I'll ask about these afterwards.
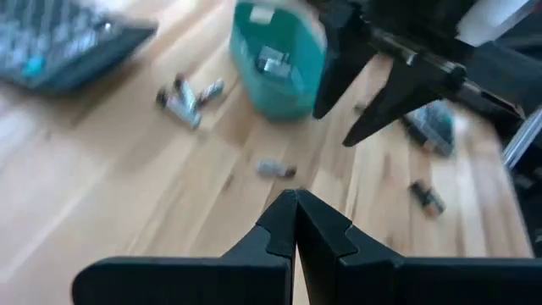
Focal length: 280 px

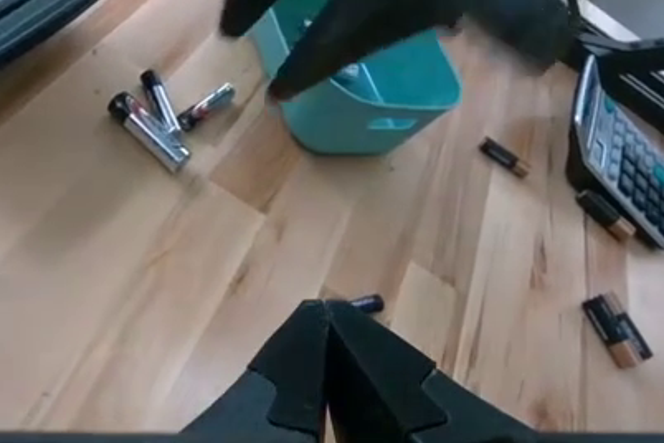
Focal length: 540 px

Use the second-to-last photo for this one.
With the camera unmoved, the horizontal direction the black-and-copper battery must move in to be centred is left.
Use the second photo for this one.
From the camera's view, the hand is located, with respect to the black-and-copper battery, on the left.
